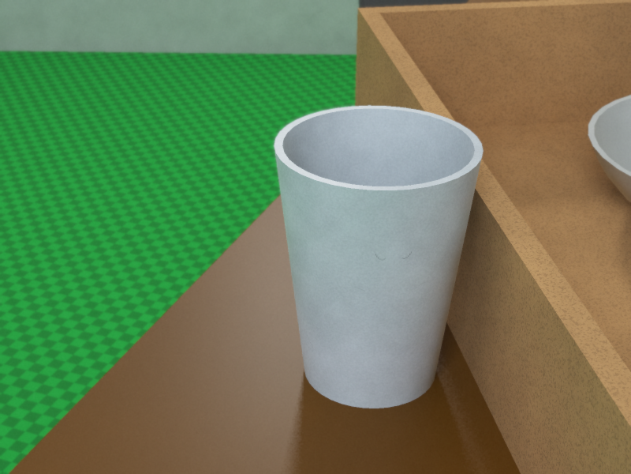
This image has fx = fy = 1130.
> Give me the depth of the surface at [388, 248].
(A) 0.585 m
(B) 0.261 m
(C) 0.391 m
(C)
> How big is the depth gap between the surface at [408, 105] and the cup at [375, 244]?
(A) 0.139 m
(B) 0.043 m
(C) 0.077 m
(A)
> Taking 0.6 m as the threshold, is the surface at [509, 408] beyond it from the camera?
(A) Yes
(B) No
(B)
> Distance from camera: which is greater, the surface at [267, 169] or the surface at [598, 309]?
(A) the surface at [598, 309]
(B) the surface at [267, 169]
(B)
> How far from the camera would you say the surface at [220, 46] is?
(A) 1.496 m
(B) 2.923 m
(B)
